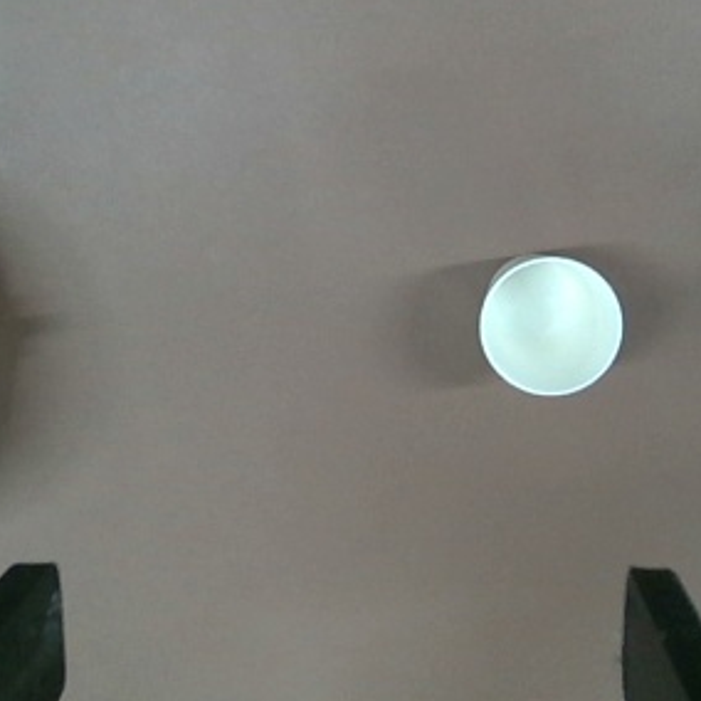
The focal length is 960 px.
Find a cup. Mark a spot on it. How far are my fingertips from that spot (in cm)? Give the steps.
Where the fingertips would meet: at (342, 619), depth ~ 16.4 cm
Cup: at (551, 322), depth ~ 55.7 cm
Ahead = object depth - fingertip depth = 55.7 - 16.4 = 39.3 cm
Right of the fingertips ~ 9.7 cm
Down from the fingertips ~ -2.5 cm
Straight-line distance = sqrt(ahead**2 + right**2 + down**2) = sqrt(39.3**2 + 9.7**2 + (-2.5)**2) = 40.6 cm
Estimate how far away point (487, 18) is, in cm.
57.8
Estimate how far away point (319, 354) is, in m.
0.611
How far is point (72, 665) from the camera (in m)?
0.645
